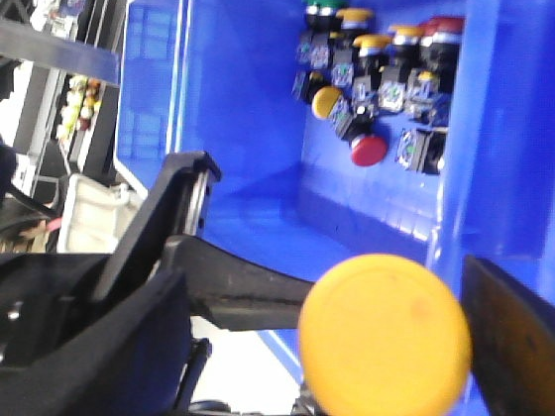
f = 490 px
How far must I translate sideways so my jaws align with the red button near (369, 153) in mm? Roughly is fine. Don't use digits. -> forty-eight millimetres to the right
Robot, how far are your fingertips from the yellow cap near (387, 344) in mm? Roughly is fine. Don't use digits. -> twenty-two millimetres
In the approach direction, what's the distance between the fingertips and the red button near (369, 153) in mm? Roughly is fine. Don't use digits. -> three hundred fifty-two millimetres
